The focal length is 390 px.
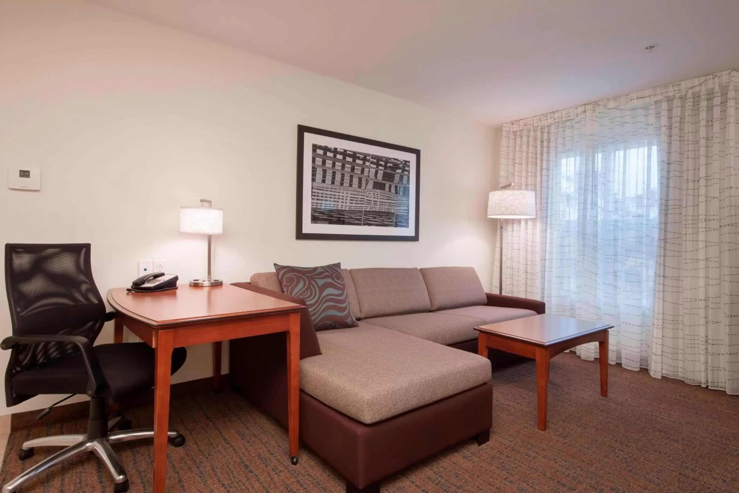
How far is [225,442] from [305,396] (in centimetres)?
54

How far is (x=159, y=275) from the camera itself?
230 cm

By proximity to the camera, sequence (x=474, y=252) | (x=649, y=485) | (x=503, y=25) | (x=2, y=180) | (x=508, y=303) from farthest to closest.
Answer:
(x=474, y=252), (x=508, y=303), (x=503, y=25), (x=2, y=180), (x=649, y=485)

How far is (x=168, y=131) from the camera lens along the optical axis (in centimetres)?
251

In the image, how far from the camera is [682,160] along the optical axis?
318 centimetres

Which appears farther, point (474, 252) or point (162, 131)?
point (474, 252)

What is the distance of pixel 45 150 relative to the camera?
214cm

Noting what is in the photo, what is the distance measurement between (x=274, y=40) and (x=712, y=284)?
12.1ft

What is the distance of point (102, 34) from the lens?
2.29 meters

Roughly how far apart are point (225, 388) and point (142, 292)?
99 centimetres

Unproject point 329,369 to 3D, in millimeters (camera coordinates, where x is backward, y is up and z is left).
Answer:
(-1841, -580, 189)

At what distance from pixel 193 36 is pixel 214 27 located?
0.21 m

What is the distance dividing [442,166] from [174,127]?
2.58 m

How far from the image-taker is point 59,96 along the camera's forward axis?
2.18 meters

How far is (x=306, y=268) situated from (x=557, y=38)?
2.27m

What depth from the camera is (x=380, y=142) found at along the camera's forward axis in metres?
3.54

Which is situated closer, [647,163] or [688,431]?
[688,431]

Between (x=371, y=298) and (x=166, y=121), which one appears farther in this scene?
(x=371, y=298)

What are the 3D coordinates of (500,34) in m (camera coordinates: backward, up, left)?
(-2.52, 1.37, -0.84)

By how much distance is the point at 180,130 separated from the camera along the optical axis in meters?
2.55

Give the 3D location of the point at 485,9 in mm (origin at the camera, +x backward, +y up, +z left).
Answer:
(-2248, 1366, -668)

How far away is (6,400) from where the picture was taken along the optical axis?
1.72m

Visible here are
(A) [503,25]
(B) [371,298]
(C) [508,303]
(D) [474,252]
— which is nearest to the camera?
(A) [503,25]
